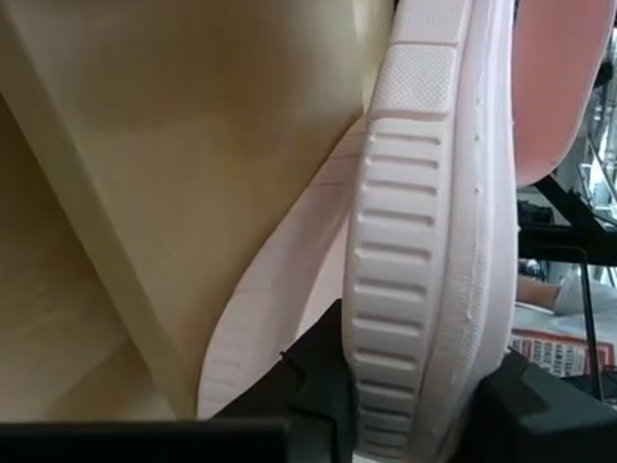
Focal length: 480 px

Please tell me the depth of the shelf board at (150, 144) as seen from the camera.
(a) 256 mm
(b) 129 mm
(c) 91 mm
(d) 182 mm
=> b
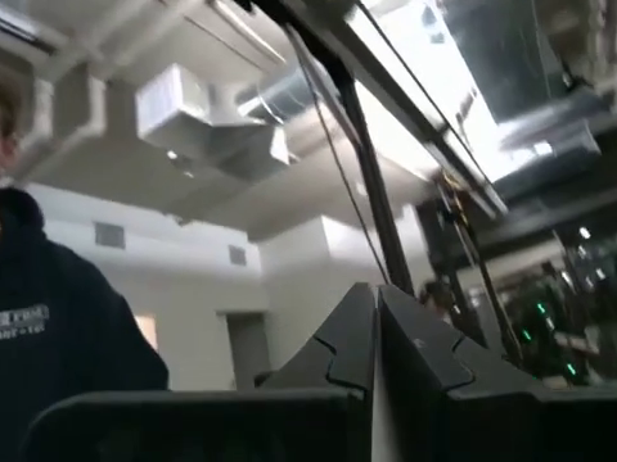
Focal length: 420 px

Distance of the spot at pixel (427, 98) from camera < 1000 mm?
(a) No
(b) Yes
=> a
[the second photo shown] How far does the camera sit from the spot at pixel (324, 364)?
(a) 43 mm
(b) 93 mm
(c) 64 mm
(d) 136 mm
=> c
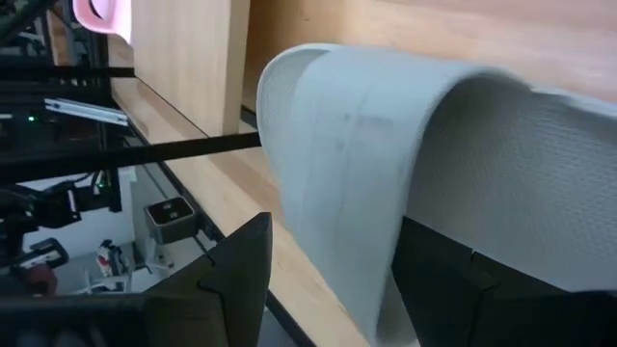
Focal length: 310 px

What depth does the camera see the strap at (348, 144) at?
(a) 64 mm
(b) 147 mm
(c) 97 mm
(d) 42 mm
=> c
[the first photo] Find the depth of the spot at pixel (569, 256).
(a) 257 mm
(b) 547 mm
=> b
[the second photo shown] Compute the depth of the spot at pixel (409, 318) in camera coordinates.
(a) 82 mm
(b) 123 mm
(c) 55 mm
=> a
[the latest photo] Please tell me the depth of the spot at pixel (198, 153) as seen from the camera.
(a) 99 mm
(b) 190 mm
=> b
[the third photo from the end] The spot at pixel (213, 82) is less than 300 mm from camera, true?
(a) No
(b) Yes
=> b
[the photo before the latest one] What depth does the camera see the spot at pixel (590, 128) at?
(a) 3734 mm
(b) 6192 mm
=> a
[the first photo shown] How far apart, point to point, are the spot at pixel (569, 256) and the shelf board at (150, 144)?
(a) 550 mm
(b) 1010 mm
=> a
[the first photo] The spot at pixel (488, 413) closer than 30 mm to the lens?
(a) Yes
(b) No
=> b
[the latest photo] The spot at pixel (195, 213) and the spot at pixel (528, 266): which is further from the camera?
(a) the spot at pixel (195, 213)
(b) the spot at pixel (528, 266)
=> a
